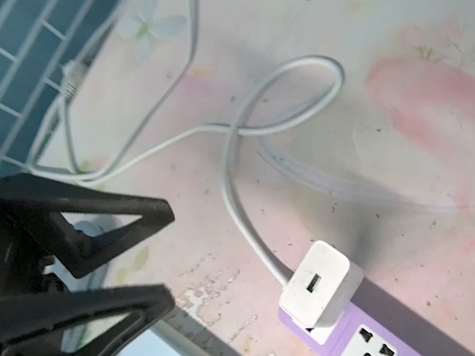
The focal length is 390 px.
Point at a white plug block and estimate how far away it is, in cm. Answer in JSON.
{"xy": [324, 283], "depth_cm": 27.0}
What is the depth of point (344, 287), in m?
0.279
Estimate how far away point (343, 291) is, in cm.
28.0
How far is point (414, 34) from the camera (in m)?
0.388
